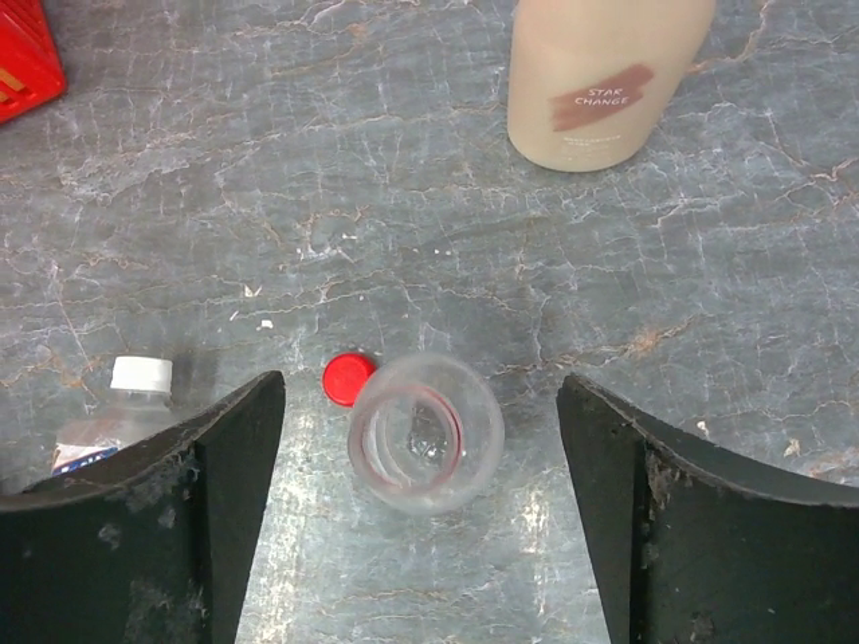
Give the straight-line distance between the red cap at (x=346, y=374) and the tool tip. 16.8 cm
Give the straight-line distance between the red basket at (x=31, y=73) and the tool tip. 37.8 cm
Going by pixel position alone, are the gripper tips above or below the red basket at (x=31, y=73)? below
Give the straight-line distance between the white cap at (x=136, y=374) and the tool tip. 21.1 cm
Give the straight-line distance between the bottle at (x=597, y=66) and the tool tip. 17.1 cm
